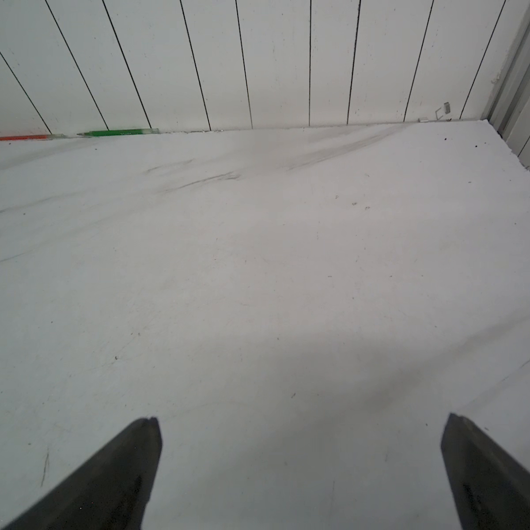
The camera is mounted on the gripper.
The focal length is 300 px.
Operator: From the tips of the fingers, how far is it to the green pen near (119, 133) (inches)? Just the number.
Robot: 17.0
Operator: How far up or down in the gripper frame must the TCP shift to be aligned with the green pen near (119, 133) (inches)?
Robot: 2.3 up
